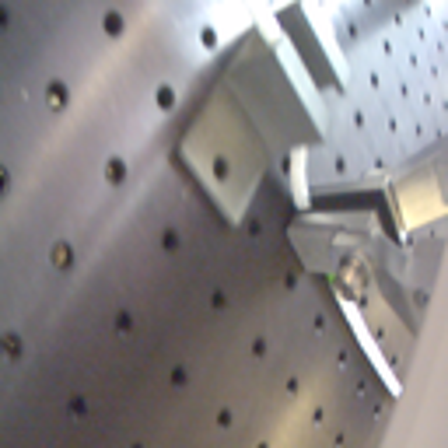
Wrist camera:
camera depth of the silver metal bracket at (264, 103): 4.8 inches.
